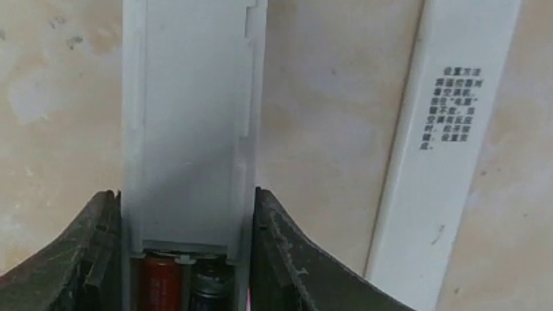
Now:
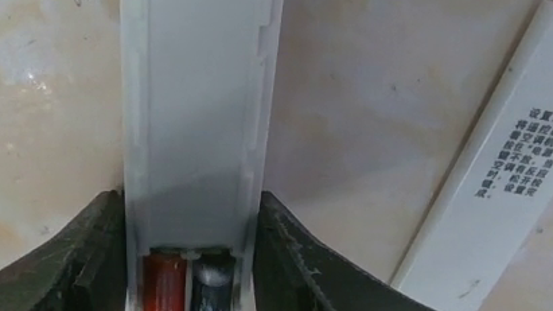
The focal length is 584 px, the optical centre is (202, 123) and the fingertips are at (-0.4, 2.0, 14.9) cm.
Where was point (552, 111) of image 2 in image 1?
[460, 66]
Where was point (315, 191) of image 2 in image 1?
[291, 175]
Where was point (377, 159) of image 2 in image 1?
[333, 134]
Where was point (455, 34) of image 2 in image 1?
[370, 19]
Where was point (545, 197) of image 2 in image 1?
[476, 140]
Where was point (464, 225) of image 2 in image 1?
[419, 176]
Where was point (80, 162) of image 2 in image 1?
[90, 180]
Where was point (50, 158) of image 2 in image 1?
[64, 182]
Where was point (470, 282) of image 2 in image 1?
[437, 228]
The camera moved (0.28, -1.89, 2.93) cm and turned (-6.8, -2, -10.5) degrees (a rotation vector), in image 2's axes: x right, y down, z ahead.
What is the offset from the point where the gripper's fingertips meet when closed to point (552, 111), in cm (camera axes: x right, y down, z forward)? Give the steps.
In image 1: (460, 66)
Lens distortion: small
Corrected for the turn = (460, 66) rotated by (6.8, 2, 10.5) degrees = (501, 46)
Parallax in y = 46 − 111 = -65 px
Pixels from centre = 46 − 123 = -77 px
Depth = (focal length × move down − pixels from centre × move ahead) ÷ parallax = (584 × (-1.89) − (-77) × 2.93) ÷ (-65) = (-1103.76 − (-225.61)) ÷ (-65) = -878.15 ÷ (-65) = 13.5 cm
Right of the camera = (x − centre x) × depth ÷ focal length = (552 − 202) × 13.5 ÷ 584 = 8.1 cm
Down from the camera = (y − centre y) × depth ÷ focal length = (111 − 123) × 13.5 ÷ 584 = -0.3 cm
Offset = (right, down, depth) − fingertips = (8.1, -0.3, 13.5) − (-0.4, 2.0, 14.9) = (8.5, -2.3, -1.4) cm
Is that point where the fingertips would close? no
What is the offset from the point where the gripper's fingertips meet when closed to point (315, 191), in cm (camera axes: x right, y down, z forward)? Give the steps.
In image 1: (291, 175)
Lens distortion: small
Corrected for the turn = (291, 175) rotated by (6.8, 2, 10.5) degrees = (307, 123)
Parallax in y = 123 − 191 = -68 px
Pixels from centre = 123 − 123 = 0 px
Depth = (focal length × move down − pixels from centre × move ahead) ÷ parallax = (584 × (-1.89) − 0 × 2.93) ÷ (-68) = (-1103.76 − 0) ÷ (-68) = -1103.76 ÷ (-68) = 16.2 cm
Right of the camera = (x − centre x) × depth ÷ focal length = (315 − 202) × 16.2 ÷ 584 = 3.1 cm
Down from the camera = (y − centre y) × depth ÷ focal length = (191 − 123) × 16.2 ÷ 584 = 1.9 cm
Offset = (right, down, depth) − fingertips = (3.1, 1.9, 16.2) − (-0.4, 2.0, 14.9) = (3.5, -0.1, 1.3) cm
Is that point where the fingertips would close? maybe
